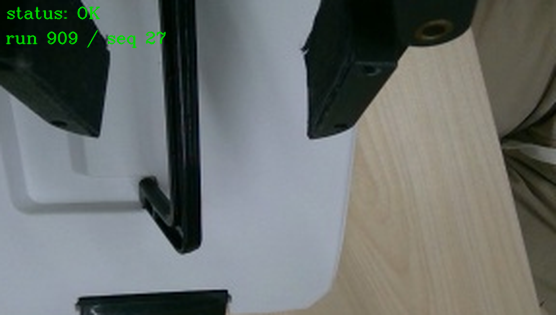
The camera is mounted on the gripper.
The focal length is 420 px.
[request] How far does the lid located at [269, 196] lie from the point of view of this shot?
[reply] 19.5 centimetres
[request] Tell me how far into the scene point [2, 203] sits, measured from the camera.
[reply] 17.1 centimetres
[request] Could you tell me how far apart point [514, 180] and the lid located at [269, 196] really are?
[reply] 29.0 centimetres
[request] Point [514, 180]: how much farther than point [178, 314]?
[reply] 18.5 centimetres
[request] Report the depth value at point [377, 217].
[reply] 23.3 centimetres
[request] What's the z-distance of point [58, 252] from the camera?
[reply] 18.5 centimetres
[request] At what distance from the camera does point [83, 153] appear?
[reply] 17.6 centimetres
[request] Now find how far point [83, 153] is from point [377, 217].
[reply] 15.2 centimetres
